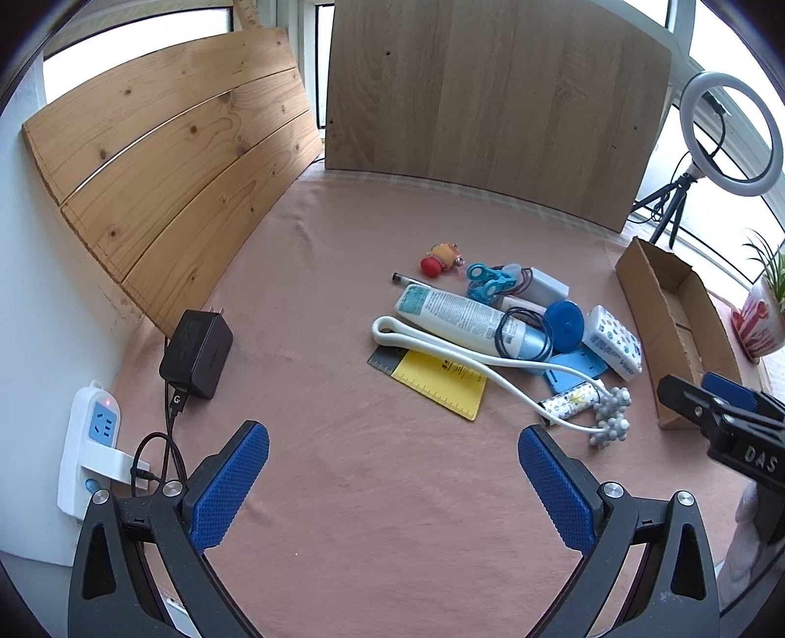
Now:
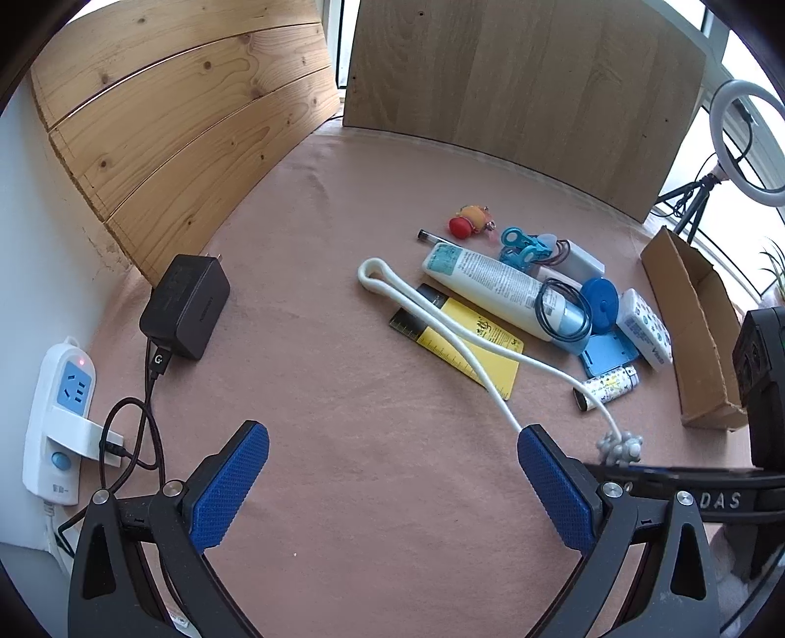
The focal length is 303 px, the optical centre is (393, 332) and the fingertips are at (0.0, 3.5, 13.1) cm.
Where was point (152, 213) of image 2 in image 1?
[160, 273]
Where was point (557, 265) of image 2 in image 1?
[521, 293]
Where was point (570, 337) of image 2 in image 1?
[532, 360]
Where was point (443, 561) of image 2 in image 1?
[419, 559]
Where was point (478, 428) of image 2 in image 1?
[446, 446]
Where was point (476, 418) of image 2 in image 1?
[444, 438]
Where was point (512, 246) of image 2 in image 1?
[478, 280]
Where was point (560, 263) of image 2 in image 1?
[524, 291]
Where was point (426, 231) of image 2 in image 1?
[399, 274]
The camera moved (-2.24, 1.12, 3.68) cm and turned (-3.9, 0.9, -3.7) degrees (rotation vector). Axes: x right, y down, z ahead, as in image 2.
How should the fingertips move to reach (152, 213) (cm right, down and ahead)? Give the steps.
Same point in image 1: (160, 273)
Lens distortion: too large to triangulate
Depth by eye ≈ 16.2 cm
Right of the camera ≈ -18.3 cm
Down from the camera ≈ -9.1 cm
Offset = (right, down, depth) - fingertips = (-18.3, -9.1, 16.2) - (0.0, 3.5, 13.1) = (-18.3, -12.6, 3.1) cm
Between the fingers? no
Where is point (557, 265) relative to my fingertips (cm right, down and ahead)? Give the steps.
Same point in image 1: (521, 293)
Lens distortion: too large to triangulate
Depth by eye ≈ 24.0 cm
Right of the camera ≈ 14.8 cm
Down from the camera ≈ -6.1 cm
Offset = (right, down, depth) - fingertips = (14.8, -6.1, 24.0) - (0.0, 3.5, 13.1) = (14.8, -9.6, 10.9) cm
Between the fingers? no
